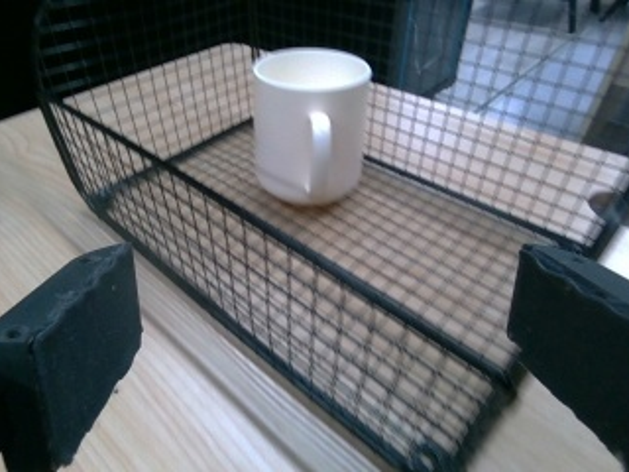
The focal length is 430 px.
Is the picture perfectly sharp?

No, it looks somewhat soft and grainy.

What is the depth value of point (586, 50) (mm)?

About 2484mm.

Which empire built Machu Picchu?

The Inca Empire built Machu Picchu in the 15th century.

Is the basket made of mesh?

Yes, its sides are a dark wire mesh.

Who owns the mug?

Can't tell from the photo.

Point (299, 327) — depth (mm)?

About 253mm.

